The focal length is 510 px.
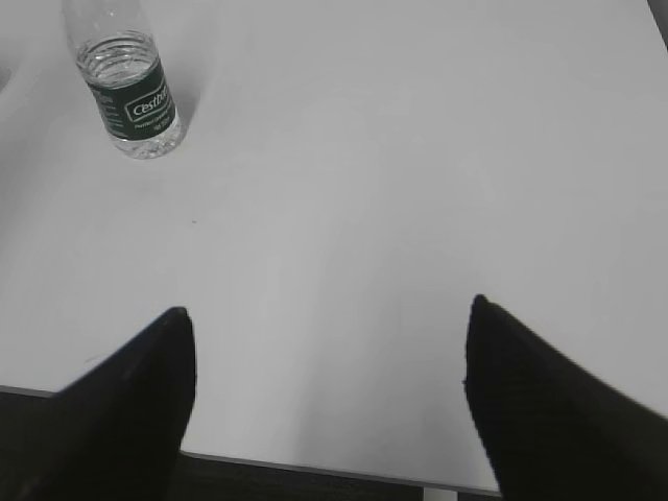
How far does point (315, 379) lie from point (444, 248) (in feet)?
0.446

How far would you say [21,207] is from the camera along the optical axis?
1.303 feet

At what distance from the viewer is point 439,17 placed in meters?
0.548

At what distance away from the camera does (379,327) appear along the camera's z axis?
0.346m

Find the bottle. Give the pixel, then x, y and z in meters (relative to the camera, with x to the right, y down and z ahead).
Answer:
(125, 89), at (-0.150, -0.101, 0.367)

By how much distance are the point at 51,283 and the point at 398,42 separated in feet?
1.258

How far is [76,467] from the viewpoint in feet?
0.221

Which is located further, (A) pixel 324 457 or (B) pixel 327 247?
(B) pixel 327 247

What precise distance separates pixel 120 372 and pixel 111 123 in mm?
351

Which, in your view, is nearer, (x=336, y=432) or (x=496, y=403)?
(x=496, y=403)

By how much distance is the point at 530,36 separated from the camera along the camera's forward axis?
0.531 meters

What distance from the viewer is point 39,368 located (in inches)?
12.82

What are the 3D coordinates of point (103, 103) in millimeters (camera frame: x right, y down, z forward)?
(-170, -93, 377)

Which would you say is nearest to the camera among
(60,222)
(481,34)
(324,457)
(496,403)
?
(496,403)

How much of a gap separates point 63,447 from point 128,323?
0.976 feet

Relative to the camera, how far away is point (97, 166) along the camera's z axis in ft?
1.387

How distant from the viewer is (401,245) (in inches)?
15.07

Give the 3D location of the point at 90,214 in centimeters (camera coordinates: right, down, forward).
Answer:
(-18.9, -1.3, 39.5)
